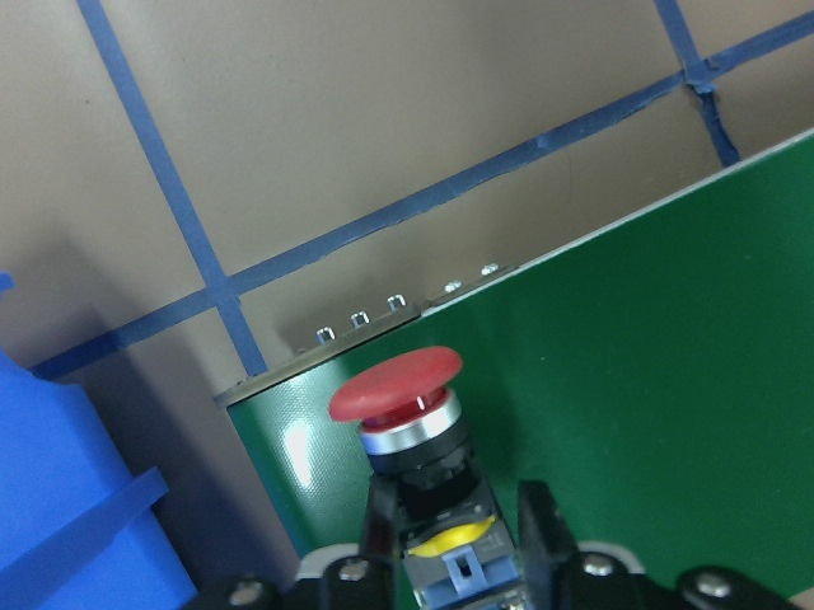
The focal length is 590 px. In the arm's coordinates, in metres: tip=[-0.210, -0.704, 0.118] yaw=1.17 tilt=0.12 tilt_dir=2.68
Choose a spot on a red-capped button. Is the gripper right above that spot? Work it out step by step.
Red-capped button: pixel (394, 393)
Spot straight below the gripper: (456, 518)
Gap right in the image ≈ -0.016 m
Gap up in the image ≈ 0.036 m
Image right, in the arm's axes = (cos(yaw), sin(yaw)) = (cos(1.17), sin(1.17)) = (0.390, 0.921)
Image up, in the arm's axes = (-sin(yaw), cos(yaw)) = (-0.921, 0.390)
Move = gap right × image right + gap up × image up = -0.016 × (0.390, 0.921) + 0.036 × (-0.921, 0.390) = (-0.039, -0.001) m
New position = tip + move = (-0.210, -0.704) + (-0.039, -0.001) = (-0.249, -0.705) m
Length of the move = √((-0.039)² + (-0.001)²) = 0.039 m
Lined up (within 0.02 m)? 0.039 ≥ 0.02, so no
